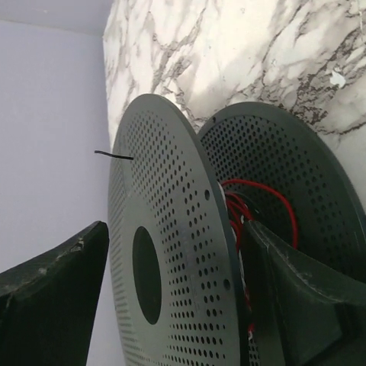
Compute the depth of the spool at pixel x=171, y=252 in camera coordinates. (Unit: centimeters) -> 14.2
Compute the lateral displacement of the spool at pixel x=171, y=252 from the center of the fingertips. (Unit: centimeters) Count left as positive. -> 0.2
